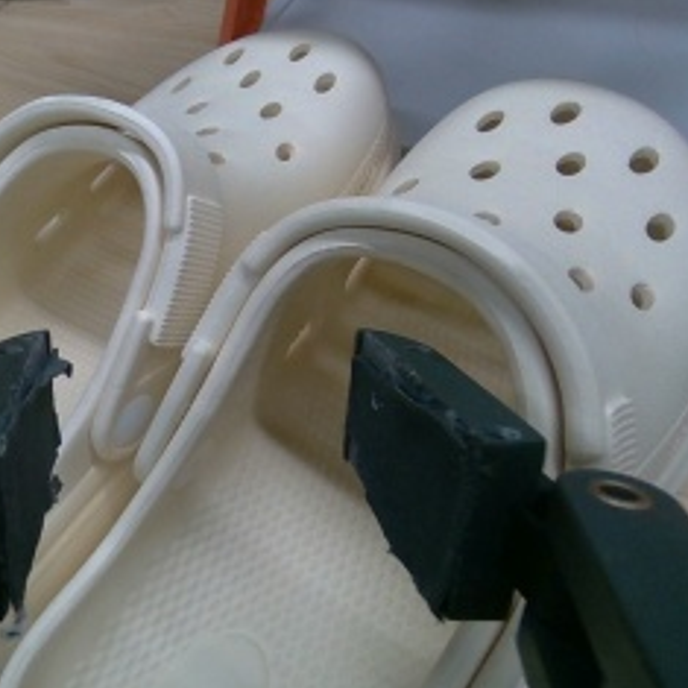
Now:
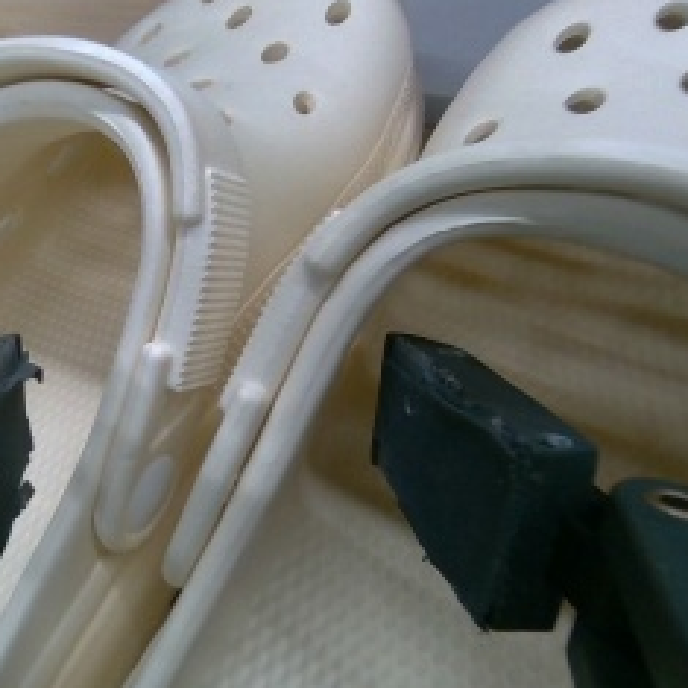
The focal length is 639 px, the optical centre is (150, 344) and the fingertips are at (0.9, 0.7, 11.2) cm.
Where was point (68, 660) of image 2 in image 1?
[61, 537]
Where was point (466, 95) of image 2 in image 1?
[412, 155]
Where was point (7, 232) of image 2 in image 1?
[54, 228]
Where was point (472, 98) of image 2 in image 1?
[414, 158]
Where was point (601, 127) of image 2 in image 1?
[489, 192]
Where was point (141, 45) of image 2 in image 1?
[172, 93]
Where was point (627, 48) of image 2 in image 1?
[526, 133]
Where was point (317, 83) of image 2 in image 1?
[298, 137]
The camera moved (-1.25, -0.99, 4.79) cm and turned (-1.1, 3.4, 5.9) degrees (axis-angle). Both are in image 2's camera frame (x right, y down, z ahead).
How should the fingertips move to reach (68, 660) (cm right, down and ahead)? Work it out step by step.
Same point in image 1: (61, 537)
Lens distortion: small
Corrected for the turn = (61, 537) rotated by (1.1, -3.4, -5.9) degrees = (43, 535)
Parallax in y = 535 - 660 = -125 px
Pixels from centre = 535 - 344 = 191 px
Depth = (focal length × move down - pixels from centre × move ahead) / parallax = (639 × (-0.99) - 191 × 4.79) / (-125) = (-632.61 - 914.89) / (-125) = -1547.5 / (-125) = 12.4 cm
Right of the camera = (x - centre x) × depth / focal length = (68 - 150) × 12.4 / 639 = -1.6 cm
Down from the camera = (y - centre y) × depth / focal length = (660 - 344) × 12.4 / 639 = 6.1 cm
From the fingertips = (right, down, depth) - fingertips = (-1.6, 6.1, 12.4) - (0.9, 0.7, 11.2) = (-2.5, 5.4, 1.2) cm
Would closing now pinch that exact spot? no
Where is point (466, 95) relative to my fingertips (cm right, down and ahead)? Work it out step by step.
Same point in image 1: (412, 155)
Lens distortion: small
Corrected for the turn = (412, 155) rotated by (1.1, -3.4, -5.9) degrees = (349, 122)
Parallax in x = 349 - 466 = -117 px
Pixels from centre = 349 - 150 = 199 px
Depth = (focal length × move right - pixels from centre × move ahead) / parallax = (639 × (-1.25) - 199 × 4.79) / (-117) = (-798.75 - 953.21) / (-117) = -1751.96 / (-117) = 15.0 cm
Right of the camera = (x - centre x) × depth / focal length = (466 - 150) × 15.0 / 639 = 7.4 cm
Down from the camera = (y - centre y) × depth / focal length = (95 - 344) × 15.0 / 639 = -5.8 cm
From the fingertips = (right, down, depth) - fingertips = (7.4, -5.8, 15.0) - (0.9, 0.7, 11.2) = (6.5, -6.5, 3.8) cm
Would closing now pinch that exact spot? no
